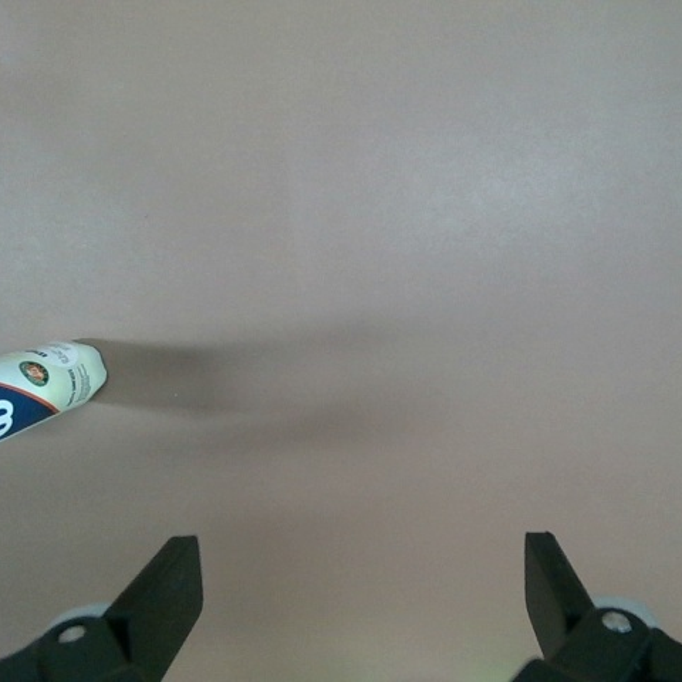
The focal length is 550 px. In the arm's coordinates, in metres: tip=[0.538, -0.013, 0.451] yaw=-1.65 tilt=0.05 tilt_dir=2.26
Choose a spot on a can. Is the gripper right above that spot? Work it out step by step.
Can: at (0, 397)
Going straight down, the gripper lands at: (401, 334)
Gap right in the image ≈ -0.334 m
Gap up in the image ≈ -0.027 m
Image right, in the arm's axes = (cos(yaw), sin(yaw)) = (cos(-1.65), sin(-1.65)) = (-0.079, -0.997)
Image up, in the arm's axes = (-sin(yaw), cos(yaw)) = (0.997, -0.079)
Move = gap right * image right + gap up * image up = -0.334 * (-0.079, -0.997) + (-0.027) * (0.997, -0.079) = (-0.001, 0.335) m
Target = tip + move = (0.538, -0.013) + (-0.001, 0.335) = (0.537, 0.322) m
Length of the move = sqrt((-0.001)^2 + 0.335^2) = 0.335 m
Lined up (within 0.02 m)? 0.335 >= 0.02, so no
